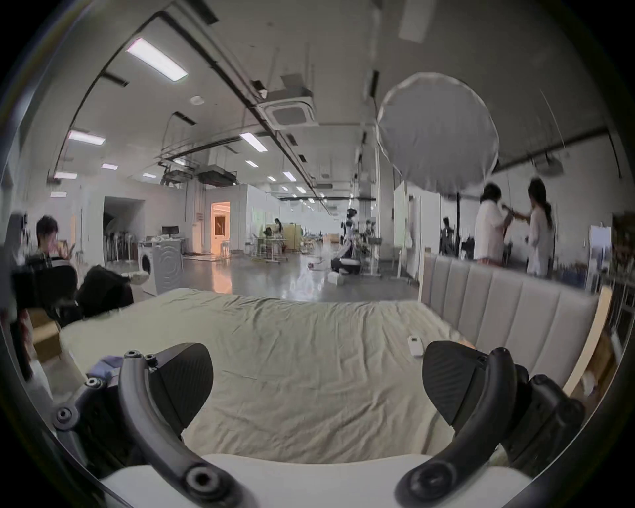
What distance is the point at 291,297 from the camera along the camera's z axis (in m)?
2.860

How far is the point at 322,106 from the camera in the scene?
194.31 inches

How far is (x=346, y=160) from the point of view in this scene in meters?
7.831

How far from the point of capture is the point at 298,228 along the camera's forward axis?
755.4 cm

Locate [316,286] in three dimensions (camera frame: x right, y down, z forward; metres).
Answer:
(-0.032, 0.607, 3.444)

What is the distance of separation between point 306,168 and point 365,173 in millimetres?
2810

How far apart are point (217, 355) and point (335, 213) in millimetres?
7519

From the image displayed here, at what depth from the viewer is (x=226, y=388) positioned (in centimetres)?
42.1

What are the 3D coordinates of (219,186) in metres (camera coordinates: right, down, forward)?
(-4.242, -2.948, 7.090)

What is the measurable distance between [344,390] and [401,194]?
4.377 meters

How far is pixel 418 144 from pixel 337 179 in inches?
296.19

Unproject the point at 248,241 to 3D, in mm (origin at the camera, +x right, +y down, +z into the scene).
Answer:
(-2762, -516, 7201)

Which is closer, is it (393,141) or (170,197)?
(393,141)

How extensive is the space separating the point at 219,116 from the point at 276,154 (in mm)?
2872

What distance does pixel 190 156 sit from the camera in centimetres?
589.2

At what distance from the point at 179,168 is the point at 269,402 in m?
8.711

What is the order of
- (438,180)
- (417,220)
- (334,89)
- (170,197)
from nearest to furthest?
(438,180) < (417,220) < (334,89) < (170,197)

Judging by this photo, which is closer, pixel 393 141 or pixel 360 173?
pixel 393 141

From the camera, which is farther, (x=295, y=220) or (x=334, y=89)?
(x=295, y=220)

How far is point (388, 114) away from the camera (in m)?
0.952

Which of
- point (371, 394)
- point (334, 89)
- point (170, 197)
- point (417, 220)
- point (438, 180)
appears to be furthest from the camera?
point (170, 197)

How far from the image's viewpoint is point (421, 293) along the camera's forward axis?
1.159 metres

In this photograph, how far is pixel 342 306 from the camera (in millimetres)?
1173
